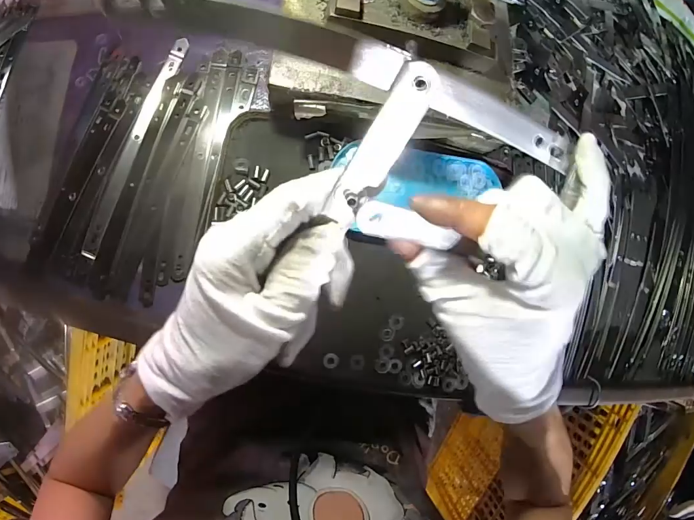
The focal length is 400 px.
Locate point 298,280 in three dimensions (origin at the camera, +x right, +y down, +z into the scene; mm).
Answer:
(-20, 9, 168)

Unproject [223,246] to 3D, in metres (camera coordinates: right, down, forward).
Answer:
(-0.051, -0.006, 0.162)

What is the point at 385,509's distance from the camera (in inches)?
9.98

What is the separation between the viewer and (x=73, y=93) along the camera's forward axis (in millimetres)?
328

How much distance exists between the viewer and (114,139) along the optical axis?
333mm

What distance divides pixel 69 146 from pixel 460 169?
377 mm

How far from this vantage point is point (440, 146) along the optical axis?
0.31 m

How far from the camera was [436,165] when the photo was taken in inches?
12.57

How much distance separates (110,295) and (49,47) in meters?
0.30

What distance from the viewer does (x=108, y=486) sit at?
0.776ft

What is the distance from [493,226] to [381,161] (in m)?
0.05

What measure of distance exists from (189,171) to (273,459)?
26.7 centimetres

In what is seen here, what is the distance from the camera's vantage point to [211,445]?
0.33 metres

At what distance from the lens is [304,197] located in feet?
0.52

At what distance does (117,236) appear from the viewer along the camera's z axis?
33.9 centimetres

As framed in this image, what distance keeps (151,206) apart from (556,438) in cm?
39.1

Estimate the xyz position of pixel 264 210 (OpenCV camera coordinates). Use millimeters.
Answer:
(-34, -20, 162)
